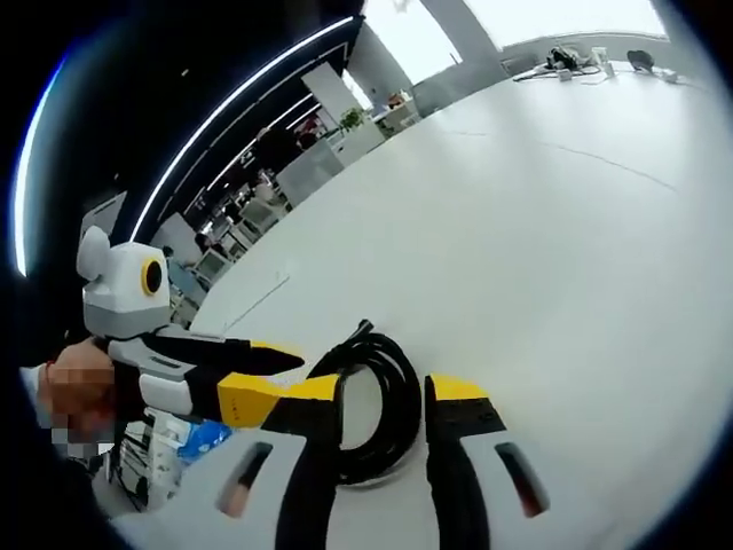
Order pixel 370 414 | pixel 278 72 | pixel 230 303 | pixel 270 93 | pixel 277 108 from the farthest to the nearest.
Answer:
pixel 277 108
pixel 270 93
pixel 278 72
pixel 230 303
pixel 370 414

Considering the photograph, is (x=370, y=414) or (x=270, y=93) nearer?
(x=370, y=414)

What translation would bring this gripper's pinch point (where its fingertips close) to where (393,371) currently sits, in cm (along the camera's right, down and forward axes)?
(-0.2, 1.3, 2.0)

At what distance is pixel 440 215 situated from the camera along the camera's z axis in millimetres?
272

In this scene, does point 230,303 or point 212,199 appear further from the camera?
point 212,199

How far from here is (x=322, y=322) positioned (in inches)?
10.22

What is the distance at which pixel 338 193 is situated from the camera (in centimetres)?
65.3

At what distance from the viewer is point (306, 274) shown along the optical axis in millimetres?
380

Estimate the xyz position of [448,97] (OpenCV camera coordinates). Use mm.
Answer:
(778, -1888, 2142)

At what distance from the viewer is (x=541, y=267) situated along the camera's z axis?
0.148 meters

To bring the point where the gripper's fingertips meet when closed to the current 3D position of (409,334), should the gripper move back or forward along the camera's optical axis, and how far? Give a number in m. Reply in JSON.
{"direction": "forward", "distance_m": 0.054}

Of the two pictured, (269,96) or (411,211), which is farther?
(269,96)

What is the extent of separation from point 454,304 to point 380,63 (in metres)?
5.282

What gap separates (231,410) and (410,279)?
7.19 inches

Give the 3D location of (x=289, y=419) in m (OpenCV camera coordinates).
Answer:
(-0.030, 0.052, 0.066)

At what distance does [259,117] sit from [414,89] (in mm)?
3910

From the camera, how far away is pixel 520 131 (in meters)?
0.312

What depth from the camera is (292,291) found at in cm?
36.4

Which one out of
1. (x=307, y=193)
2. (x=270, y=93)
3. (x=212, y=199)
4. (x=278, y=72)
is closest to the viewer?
(x=307, y=193)

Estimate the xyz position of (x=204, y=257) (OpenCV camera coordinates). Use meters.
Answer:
(-2.178, -0.121, 2.455)

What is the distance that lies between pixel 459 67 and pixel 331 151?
2.107 metres

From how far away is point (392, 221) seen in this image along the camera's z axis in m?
0.332

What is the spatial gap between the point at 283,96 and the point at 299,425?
20.002ft

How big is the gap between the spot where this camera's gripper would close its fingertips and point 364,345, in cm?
5.1

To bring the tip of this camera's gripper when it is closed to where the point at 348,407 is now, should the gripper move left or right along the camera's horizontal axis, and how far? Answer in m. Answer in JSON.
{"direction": "left", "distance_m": 0.034}

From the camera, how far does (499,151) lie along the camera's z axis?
30.1 centimetres

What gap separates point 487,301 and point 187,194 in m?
6.441
